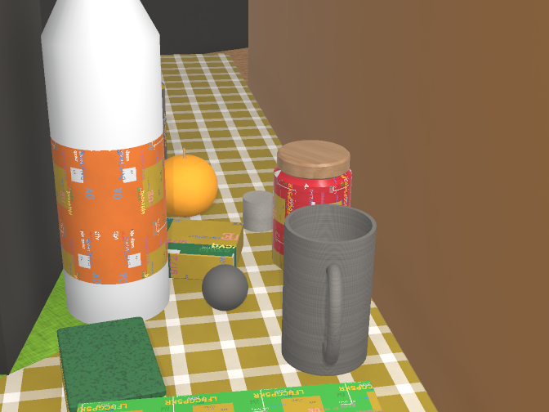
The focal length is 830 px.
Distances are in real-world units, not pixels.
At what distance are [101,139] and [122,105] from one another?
31 millimetres

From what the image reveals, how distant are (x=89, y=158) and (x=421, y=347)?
0.331 m

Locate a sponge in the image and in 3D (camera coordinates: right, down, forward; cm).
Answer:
[108,363], at (-11.5, 10.9, 58.3)

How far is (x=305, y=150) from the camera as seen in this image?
76.0 centimetres

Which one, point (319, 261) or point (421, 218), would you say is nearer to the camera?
point (319, 261)

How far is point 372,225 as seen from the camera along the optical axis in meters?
0.618

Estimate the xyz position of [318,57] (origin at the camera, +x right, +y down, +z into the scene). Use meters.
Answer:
(0.055, -0.185, 1.041)

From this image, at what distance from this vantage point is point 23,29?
2.124 feet

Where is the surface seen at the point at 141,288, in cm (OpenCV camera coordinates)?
(-10.9, 6.8, 68.9)

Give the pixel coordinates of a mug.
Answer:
(314,282)

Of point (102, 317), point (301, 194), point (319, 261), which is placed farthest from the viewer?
point (301, 194)

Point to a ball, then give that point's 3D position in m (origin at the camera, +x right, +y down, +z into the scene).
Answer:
[225, 287], at (-0.041, 0.068, 0.697)

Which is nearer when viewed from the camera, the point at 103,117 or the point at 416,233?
the point at 103,117

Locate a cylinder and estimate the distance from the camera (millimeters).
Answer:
(257,211), 853 millimeters

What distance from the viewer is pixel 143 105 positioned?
0.633 metres

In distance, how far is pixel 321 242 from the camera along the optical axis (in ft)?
1.938

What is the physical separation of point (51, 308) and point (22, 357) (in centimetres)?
7.3

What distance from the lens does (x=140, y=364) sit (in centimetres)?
58.2

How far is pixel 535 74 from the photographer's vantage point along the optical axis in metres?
0.506

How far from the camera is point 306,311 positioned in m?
0.617

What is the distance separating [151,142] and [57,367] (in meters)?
0.186
